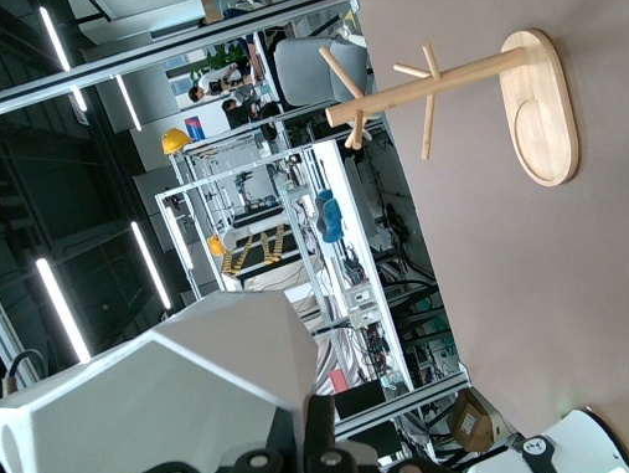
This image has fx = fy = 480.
<question>Guess how far the spot at (212, 414) is from the lens. Answer in centimeters.</question>
<answer>Roughly 18.0 cm from the viewpoint.</answer>
<question>Let me know how far beyond the spot at (579, 251) the spot at (324, 96) sits along the viewing direction. Answer in centimeters.</question>
<answer>It's 148.3 cm farther away.</answer>
<question>Say whether the spot at (463, 359) sits closer to the lens than the spot at (113, 423) does. Return a boolean.</question>
<answer>false</answer>
<question>closer to camera: the spot at (283, 82) or the spot at (521, 210)?</question>
<answer>The closer one is the spot at (521, 210).</answer>
<question>Please give distance of the spot at (283, 82) from the spot at (113, 423). Answer in centimeters.</question>
<answer>It comes to 210.1 cm.</answer>
